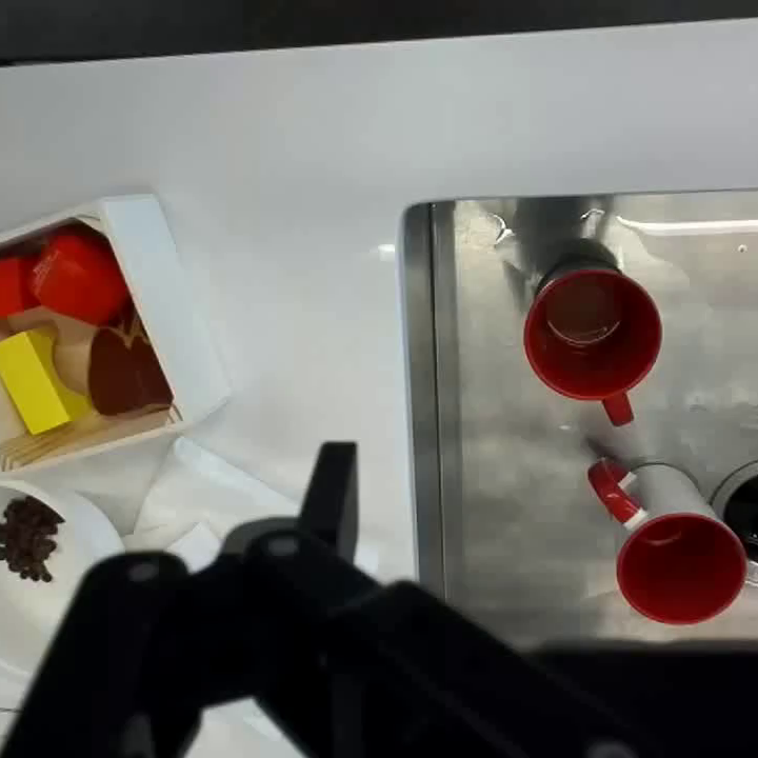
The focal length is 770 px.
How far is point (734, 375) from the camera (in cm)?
58.7
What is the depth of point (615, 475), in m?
0.58
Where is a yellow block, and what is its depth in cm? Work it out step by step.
Location: (48, 403)
Edges: (15, 335), (62, 423)
Size in pixels = √((62 - 15)² + (423 - 335)²) = 100 px
True size ≈ 5.9 cm
Depth = focal length · true size / size in pixels = 770 · 5.9 / 100 = 45.4 cm
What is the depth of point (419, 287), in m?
0.49
